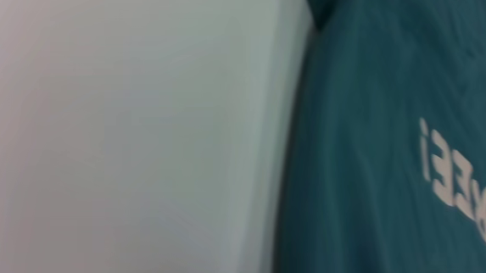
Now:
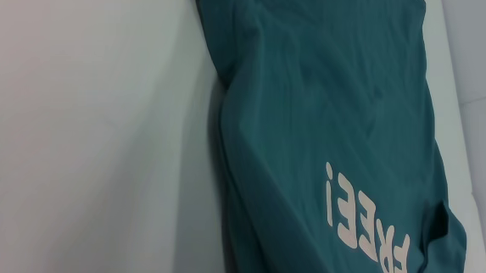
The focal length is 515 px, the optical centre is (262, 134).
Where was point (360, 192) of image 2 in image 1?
[456, 151]
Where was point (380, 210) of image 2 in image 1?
[476, 171]
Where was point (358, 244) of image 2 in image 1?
[454, 202]
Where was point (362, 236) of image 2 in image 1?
[459, 194]
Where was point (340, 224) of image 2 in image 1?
[436, 180]
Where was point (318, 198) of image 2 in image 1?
[415, 152]
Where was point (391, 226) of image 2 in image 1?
out of view
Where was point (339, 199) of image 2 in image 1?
[434, 156]
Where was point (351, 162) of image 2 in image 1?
[445, 120]
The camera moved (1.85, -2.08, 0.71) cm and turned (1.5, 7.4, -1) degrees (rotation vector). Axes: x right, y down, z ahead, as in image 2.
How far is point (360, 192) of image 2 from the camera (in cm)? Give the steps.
Match in image 1: (456, 151)
Lens distortion: small
Without the rotation = (456, 151) rotated by (-1.5, -7.4, 1) degrees = (383, 166)
Shift in y = 166 - 192 = -26 px
Pixels from centre = 166 - 134 = 32 px
Depth = (focal length * move down - pixels from centre * move ahead) / shift = (515 * (-2.08) - 32 * 0.71) / (-26) = (-1071.2 - 22.72) / (-26) = -1093.92 / (-26) = 42.1 cm
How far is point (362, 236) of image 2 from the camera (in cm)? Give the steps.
Match in image 1: (459, 194)
Lens distortion: small
Without the rotation = (459, 194) rotated by (-1.5, -7.4, 1) degrees = (385, 208)
Shift in y = 208 - 236 = -28 px
Pixels from centre = 208 - 134 = 74 px
Depth = (focal length * move down - pixels from centre * move ahead) / shift = (515 * (-2.08) - 74 * 0.71) / (-28) = (-1071.2 - 52.54) / (-28) = -1123.74 / (-28) = 40.1 cm
